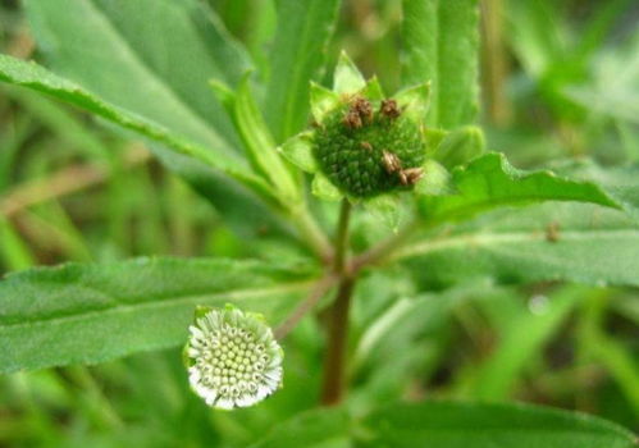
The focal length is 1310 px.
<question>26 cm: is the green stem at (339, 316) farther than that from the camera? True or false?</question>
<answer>false</answer>
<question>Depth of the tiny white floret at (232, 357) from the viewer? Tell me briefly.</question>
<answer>10.8 cm or so.</answer>
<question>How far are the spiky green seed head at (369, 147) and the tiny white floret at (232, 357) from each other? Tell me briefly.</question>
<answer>I get 2.1 cm.</answer>
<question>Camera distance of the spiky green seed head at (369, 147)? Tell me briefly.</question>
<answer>Looks like 11.0 cm.</answer>
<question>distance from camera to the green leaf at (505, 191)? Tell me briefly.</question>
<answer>Estimated at 11.2 cm.</answer>
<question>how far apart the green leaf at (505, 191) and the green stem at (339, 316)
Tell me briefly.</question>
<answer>I get 2.5 cm.</answer>
